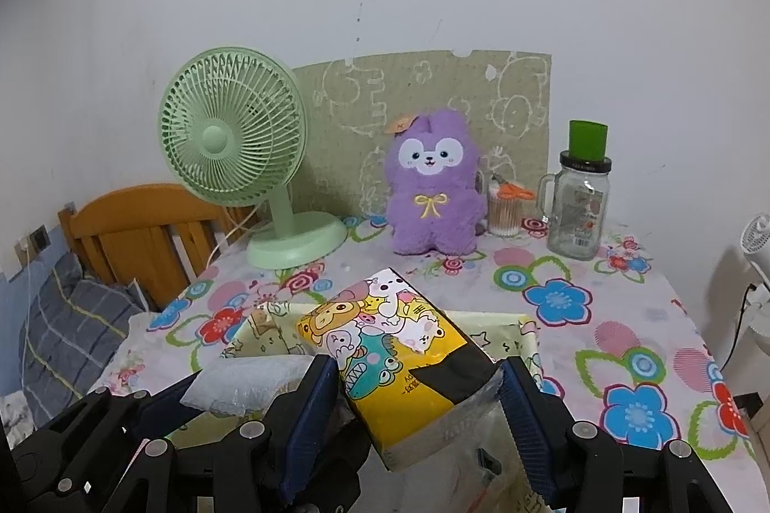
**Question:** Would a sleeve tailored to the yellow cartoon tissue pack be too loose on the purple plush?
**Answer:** No

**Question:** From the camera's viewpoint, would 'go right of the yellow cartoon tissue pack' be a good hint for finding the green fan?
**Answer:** No

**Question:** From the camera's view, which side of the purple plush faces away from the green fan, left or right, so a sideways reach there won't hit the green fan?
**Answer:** Right

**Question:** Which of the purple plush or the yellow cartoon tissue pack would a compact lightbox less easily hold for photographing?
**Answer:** The purple plush

